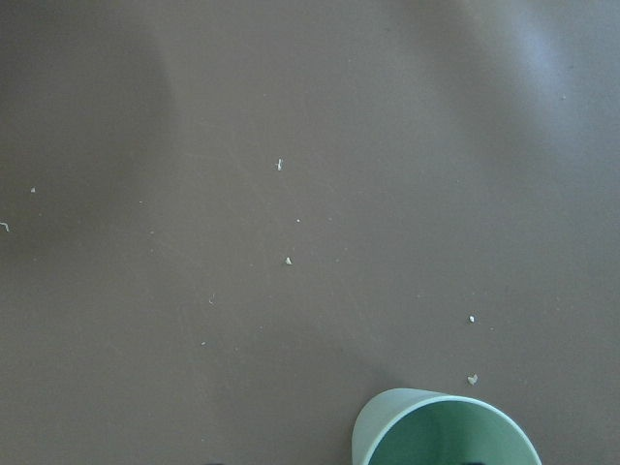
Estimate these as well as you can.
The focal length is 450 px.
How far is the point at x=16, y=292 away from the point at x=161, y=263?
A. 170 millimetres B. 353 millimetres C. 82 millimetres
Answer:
C. 82 millimetres
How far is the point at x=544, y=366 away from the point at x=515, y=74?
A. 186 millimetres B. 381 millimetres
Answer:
A. 186 millimetres
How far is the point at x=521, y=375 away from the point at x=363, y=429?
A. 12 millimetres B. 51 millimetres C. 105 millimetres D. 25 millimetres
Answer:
C. 105 millimetres
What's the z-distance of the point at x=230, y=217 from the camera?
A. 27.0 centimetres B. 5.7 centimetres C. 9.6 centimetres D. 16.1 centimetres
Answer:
A. 27.0 centimetres
